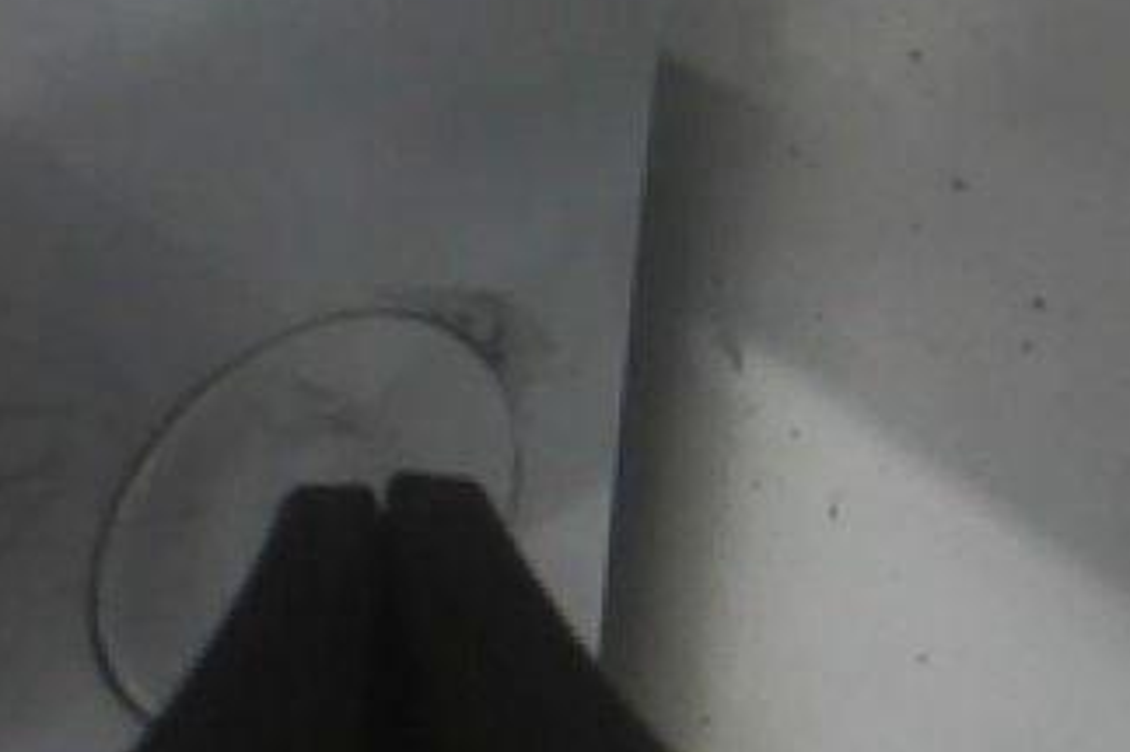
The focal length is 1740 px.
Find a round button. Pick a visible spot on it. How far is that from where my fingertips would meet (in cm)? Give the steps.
Where the fingertips would meet: pixel (376, 611), depth ≈ 12.0 cm
Round button: pixel (218, 522), depth ≈ 12.1 cm
Ahead = object depth - fingertip depth = 12.1 - 12.0 = 0.1 cm
Right of the fingertips ≈ -1.1 cm
Down from the fingertips ≈ -0.6 cm
Straight-line distance = √(ahead² + right² + down²) = √(0.1² + (-1.1)² + (-0.6)²) = 1.3 cm
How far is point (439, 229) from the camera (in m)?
0.123
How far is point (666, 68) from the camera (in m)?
0.154
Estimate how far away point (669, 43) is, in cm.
15.3
